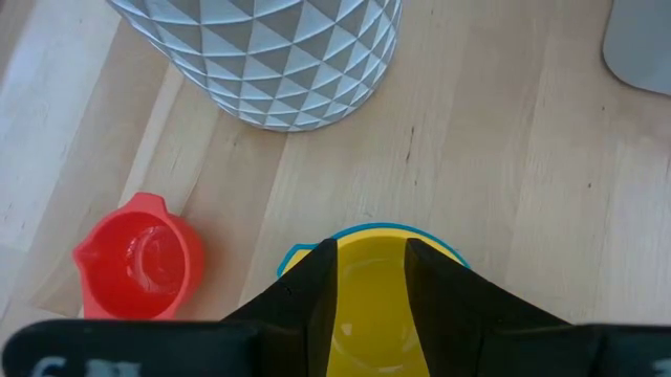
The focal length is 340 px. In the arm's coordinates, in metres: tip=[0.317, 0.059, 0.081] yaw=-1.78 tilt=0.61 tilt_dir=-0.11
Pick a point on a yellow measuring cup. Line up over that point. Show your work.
Yellow measuring cup: at (369, 313)
Spot straight below the gripper: (368, 265)
Gap right in the image ≈ 0.000 m
Gap up in the image ≈ -0.025 m
Image right, in the arm's axes = (cos(yaw), sin(yaw)) = (cos(-1.78), sin(-1.78)) = (-0.208, -0.978)
Image up, in the arm's axes = (-sin(yaw), cos(yaw)) = (0.978, -0.208)
Move = gap right × image right + gap up × image up = 0.000 × (-0.208, -0.978) + (-0.025) × (0.978, -0.208) = (-0.024, 0.005) m
New position = tip + move = (0.317, 0.059) + (-0.024, 0.005) = (0.293, 0.064) m
Distance to move = √((-0.024)² + 0.005²) = 0.025 m
Lined up before the move (within 0.02 m)? 0.025 ≥ 0.02, so no
